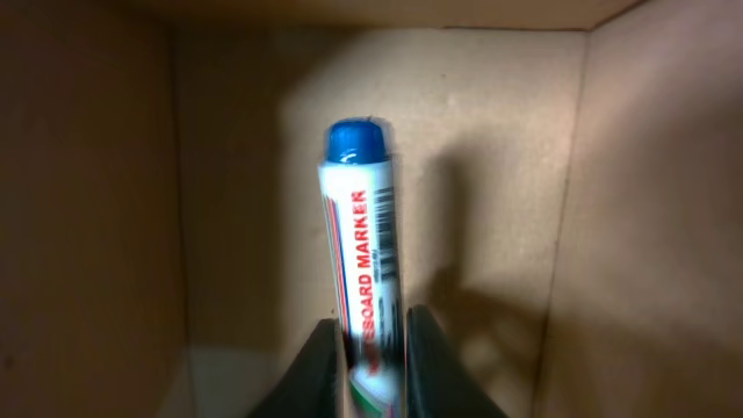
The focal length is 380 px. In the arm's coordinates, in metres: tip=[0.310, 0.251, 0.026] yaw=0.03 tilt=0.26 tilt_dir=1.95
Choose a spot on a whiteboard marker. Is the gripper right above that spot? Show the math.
Whiteboard marker: at (362, 251)
Spot straight below the gripper: (367, 345)
Error right in the picture ≈ 0.000 m
Error up in the picture ≈ 0.029 m
Picture right, in the arm's axes = (cos(yaw), sin(yaw)) = (cos(0.03), sin(0.03)) = (1.000, 0.030)
Picture up, in the arm's axes = (-sin(yaw), cos(yaw)) = (-0.030, 1.000)
Move = error right · picture right + error up · picture up = 0.000 · (1.000, 0.030) + 0.029 · (-0.030, 1.000) = (-0.001, 0.029) m
Target = tip + move = (0.310, 0.251) + (-0.001, 0.029) = (0.309, 0.280) m
Distance to move = √((-0.001)² + 0.029²) = 0.029 m
Lined up (within 0.02 m)? 0.029 ≥ 0.02, so no
